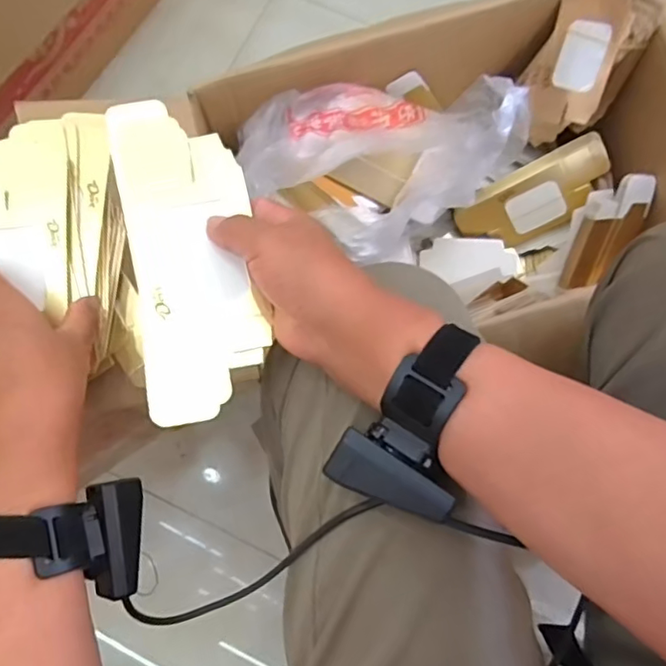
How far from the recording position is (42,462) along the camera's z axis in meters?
0.322

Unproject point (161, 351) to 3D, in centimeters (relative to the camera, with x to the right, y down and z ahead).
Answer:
(-11.0, 1.2, 36.8)

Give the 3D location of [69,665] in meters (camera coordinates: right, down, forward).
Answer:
(-0.130, 0.164, 0.282)

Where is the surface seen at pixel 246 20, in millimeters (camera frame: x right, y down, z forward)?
(-139, -503, 921)

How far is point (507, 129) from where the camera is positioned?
0.472m

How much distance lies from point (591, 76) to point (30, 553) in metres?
0.714

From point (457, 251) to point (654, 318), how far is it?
44.1 cm

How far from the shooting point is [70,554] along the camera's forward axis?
1.015 ft

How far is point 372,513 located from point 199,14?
0.897 meters

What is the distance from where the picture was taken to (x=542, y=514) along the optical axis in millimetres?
268

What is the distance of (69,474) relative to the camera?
0.330 m

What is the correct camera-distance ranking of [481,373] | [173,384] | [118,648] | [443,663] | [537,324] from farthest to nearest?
[118,648] > [537,324] > [173,384] > [443,663] > [481,373]

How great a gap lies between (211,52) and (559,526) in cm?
90.8

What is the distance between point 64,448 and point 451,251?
1.954ft

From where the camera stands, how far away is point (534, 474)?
26.7 cm

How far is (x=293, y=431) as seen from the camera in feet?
1.260

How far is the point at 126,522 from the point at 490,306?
515mm

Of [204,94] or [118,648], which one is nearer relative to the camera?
[204,94]

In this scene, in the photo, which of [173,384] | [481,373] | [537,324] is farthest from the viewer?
[537,324]

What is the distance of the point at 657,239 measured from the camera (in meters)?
0.379

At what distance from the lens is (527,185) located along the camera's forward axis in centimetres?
76.9

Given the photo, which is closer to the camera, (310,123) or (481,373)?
(481,373)

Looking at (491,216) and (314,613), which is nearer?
(314,613)
